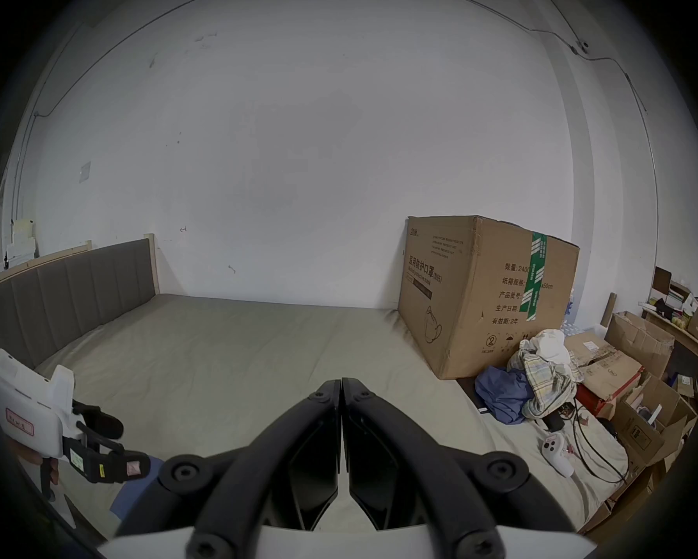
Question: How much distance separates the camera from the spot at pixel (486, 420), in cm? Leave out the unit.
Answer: 42.6

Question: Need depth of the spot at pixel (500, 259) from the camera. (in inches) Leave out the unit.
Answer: 20.4

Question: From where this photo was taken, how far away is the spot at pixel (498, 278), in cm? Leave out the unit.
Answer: 53.3

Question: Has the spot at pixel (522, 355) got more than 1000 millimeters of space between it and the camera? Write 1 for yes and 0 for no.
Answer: 0

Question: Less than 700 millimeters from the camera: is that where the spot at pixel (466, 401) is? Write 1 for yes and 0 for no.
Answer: 1

